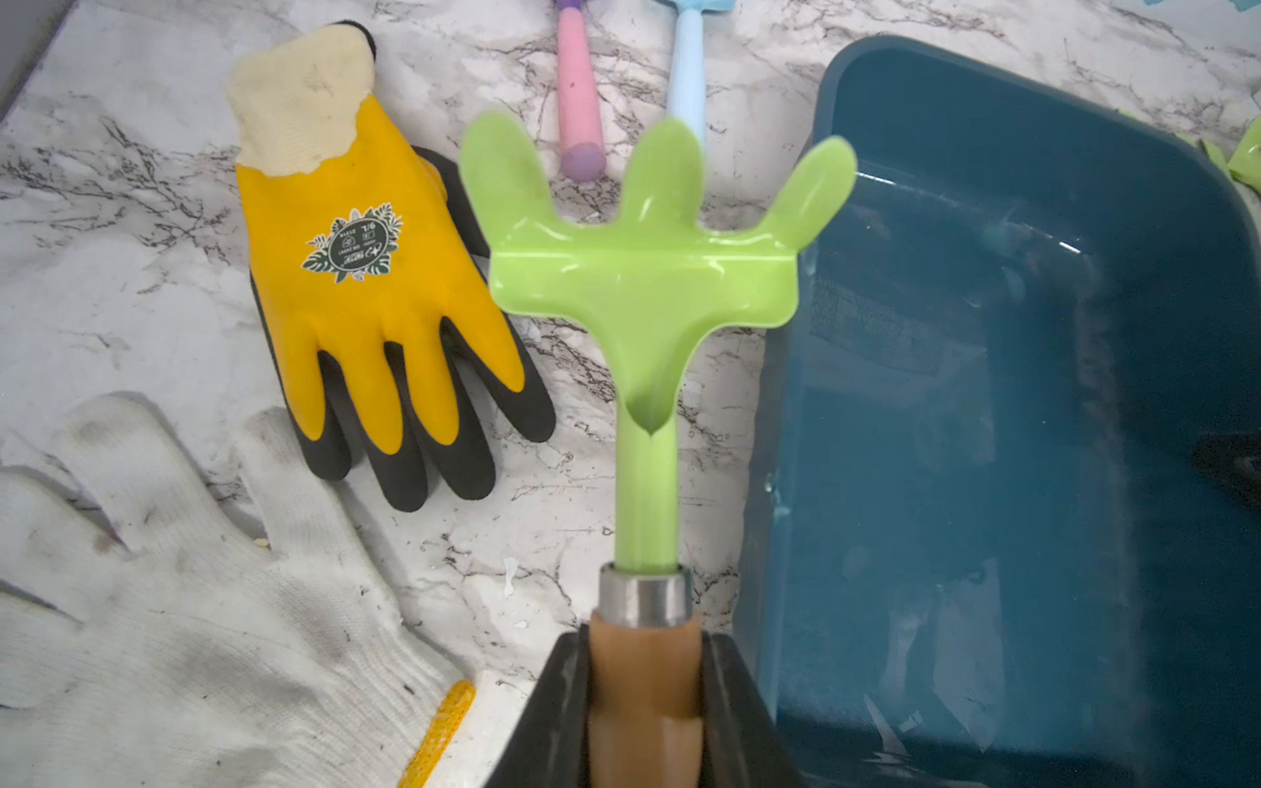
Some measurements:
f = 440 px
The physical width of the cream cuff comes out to 6.4 cm.
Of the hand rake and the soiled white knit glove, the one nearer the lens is the hand rake.
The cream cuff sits 21.2 cm from the camera.
